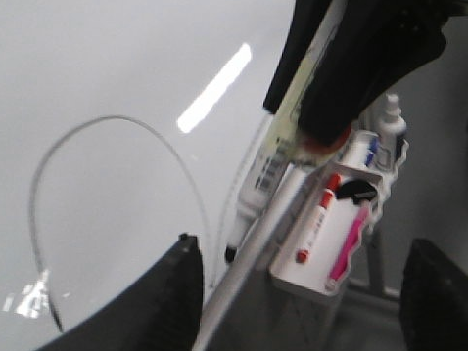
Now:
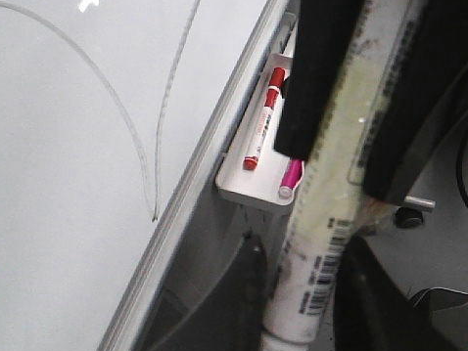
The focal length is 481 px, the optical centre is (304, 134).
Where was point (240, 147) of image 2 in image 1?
[294, 241]
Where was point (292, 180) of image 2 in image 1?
[337, 273]
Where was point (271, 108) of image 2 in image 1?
[325, 208]
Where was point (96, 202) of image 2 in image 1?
hidden
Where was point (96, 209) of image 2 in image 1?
hidden
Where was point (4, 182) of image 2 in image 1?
[107, 243]
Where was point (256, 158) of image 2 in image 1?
[307, 252]
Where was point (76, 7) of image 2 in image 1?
[175, 119]
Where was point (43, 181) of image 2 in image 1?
[134, 245]
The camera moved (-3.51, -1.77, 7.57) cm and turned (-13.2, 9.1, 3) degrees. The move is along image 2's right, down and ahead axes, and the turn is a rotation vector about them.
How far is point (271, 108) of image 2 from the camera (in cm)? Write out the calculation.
Match in image 1: (325, 208)
Lens distortion: small
Corrected for the turn = (325, 208) rotated by (13.2, -9.1, -3) degrees = (249, 97)
Shift in x = 249 - 271 = -22 px
Pixels from centre = 249 - 304 = -55 px
Depth = (focal length × move right - pixels from centre × move ahead) / shift = (481 × (-3.51) - (-55) × 7.57) / (-22) = (-1688.31 - (-416.35)) / (-22) = -1271.96 / (-22) = 57.8 cm
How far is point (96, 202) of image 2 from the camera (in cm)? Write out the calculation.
Match in image 1: hidden, so can't triangulate
Depth ≈ 29.6 cm
